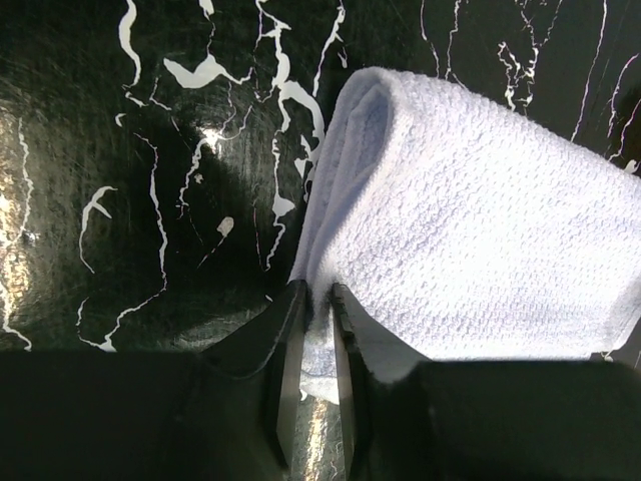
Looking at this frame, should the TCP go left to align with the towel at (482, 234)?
no

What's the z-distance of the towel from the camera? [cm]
16.5

